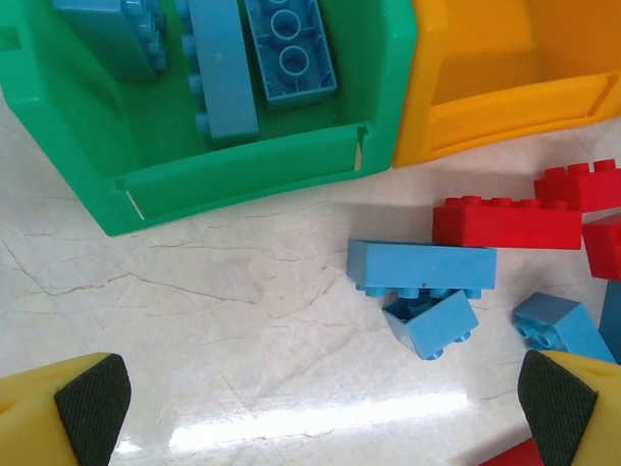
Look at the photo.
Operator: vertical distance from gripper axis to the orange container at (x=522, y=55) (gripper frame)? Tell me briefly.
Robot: 5.9 cm up in the wrist view.
